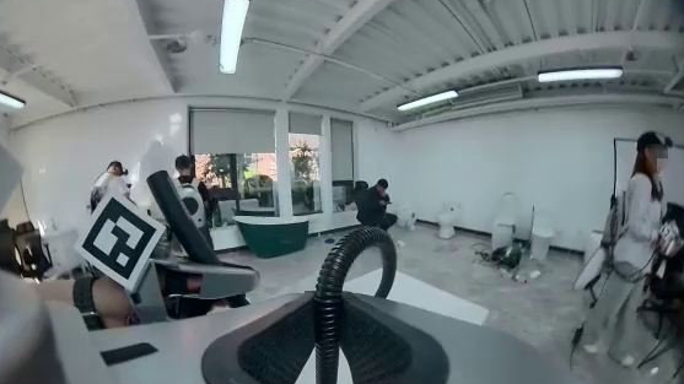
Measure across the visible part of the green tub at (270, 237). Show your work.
Actual size ≈ 108.2 cm
Edges: (242, 236), (307, 236)
Size in pixels = 307 - 242 = 65 px
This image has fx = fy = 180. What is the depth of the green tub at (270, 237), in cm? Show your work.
Distance = focal length * actual size / size in pixels = 180 * 108.2 / 65 = 299.6 cm
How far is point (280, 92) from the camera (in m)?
3.006
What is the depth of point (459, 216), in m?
3.558
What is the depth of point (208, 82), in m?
2.352
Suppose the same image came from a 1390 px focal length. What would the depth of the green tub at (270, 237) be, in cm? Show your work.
Distance = focal length * actual size / size in pixels = 1390 * 108.2 / 65 = 2313.8 cm
